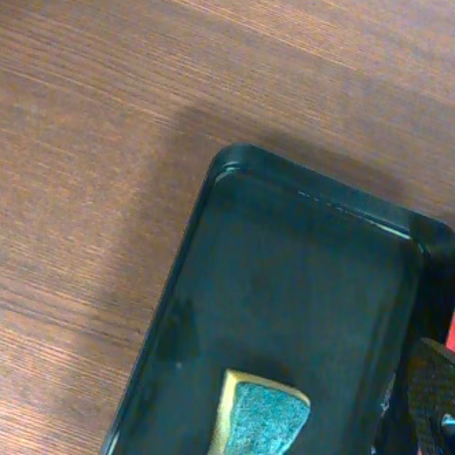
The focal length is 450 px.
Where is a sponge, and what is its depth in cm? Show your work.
Pixel: (263, 414)
Opposite edges: (218, 411), (300, 429)
Span in pixels = sqrt((300 - 218)**2 + (429 - 411)**2) = 84 px
Physical span ~ 5.3 cm
Depth = focal length * physical span / span in pixels = 450 * 5.3 / 84 = 28.4 cm
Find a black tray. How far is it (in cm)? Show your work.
Pixel: (318, 271)
Opposite edges: (164, 294), (394, 382)
Span in pixels = sqrt((394 - 164)**2 + (382 - 294)**2) = 246 px
Physical span ~ 17.9 cm
Depth = focal length * physical span / span in pixels = 450 * 17.9 / 246 = 32.7 cm
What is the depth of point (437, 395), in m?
0.084
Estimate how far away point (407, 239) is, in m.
0.337
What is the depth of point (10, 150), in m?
0.328
